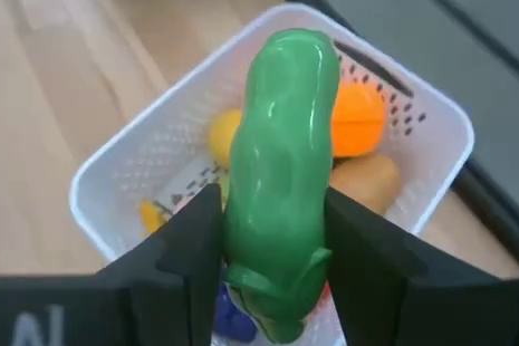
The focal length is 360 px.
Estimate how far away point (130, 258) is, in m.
0.063
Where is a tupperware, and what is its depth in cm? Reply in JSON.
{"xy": [431, 159], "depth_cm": 23.3}
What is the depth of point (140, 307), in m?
0.039
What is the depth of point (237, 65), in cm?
24.0
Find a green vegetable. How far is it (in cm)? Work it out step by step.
Position in the image: (280, 170)
Opposite edges: (228, 183), (326, 188)
Size in the image = sqrt((326 - 228)^2 + (188 - 183)^2) = 98 px
Actual size: about 2.6 cm
Distance from the camera = focal length * actual size / size in the image = 360 * 2.6 / 98 = 9.6 cm
